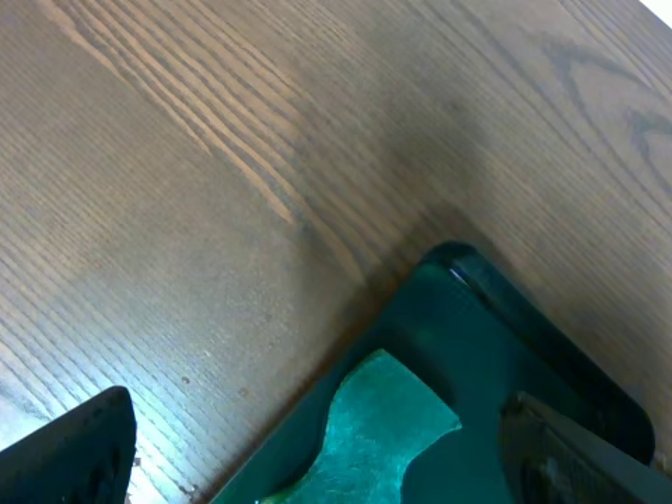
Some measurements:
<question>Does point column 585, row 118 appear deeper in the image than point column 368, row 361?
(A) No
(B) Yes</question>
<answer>B</answer>
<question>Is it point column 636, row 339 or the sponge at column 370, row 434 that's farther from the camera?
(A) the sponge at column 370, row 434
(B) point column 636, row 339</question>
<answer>B</answer>
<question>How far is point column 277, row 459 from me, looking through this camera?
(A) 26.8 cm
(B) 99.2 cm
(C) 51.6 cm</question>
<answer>A</answer>
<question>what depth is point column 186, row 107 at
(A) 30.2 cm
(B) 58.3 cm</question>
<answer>A</answer>
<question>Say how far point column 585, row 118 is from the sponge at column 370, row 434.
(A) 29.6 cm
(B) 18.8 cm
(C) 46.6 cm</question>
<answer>A</answer>
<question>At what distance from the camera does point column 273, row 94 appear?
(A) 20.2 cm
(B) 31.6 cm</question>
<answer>B</answer>
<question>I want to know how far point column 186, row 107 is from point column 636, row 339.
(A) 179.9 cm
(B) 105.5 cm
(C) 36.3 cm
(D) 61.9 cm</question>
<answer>C</answer>
